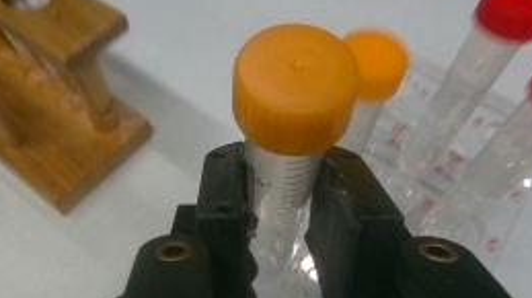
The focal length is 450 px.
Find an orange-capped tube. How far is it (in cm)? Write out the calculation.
Location: (378, 50)
Opposite edges: (372, 131), (378, 32)
Size in the image = √((378 − 372)² + (131 − 32)²) = 99 px
Physical size ≈ 3.1 cm
Depth = focal length × physical size ÷ size in the image = 450 × 3.1 ÷ 99 = 14.1 cm
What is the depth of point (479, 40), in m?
0.147
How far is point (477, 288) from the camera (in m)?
0.061
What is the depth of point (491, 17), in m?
0.138
